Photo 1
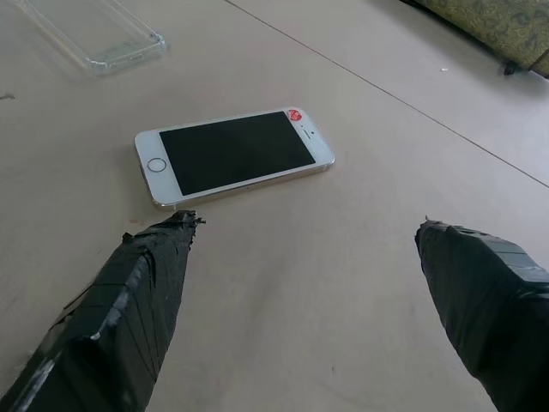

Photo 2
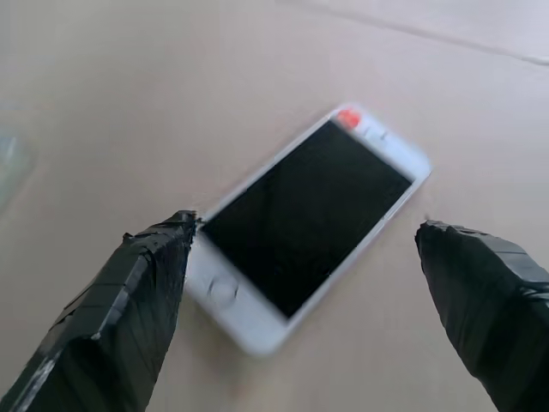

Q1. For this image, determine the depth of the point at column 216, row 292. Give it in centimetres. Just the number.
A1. 12.4

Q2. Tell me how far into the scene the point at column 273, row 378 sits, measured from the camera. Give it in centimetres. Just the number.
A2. 11.4

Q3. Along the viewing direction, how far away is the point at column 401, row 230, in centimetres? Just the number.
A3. 14.6

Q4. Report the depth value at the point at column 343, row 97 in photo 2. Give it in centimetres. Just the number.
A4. 18.1

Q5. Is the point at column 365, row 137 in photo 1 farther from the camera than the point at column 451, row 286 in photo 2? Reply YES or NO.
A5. YES.

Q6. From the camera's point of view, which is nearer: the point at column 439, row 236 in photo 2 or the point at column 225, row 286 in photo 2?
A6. point at column 439, row 236 in photo 2

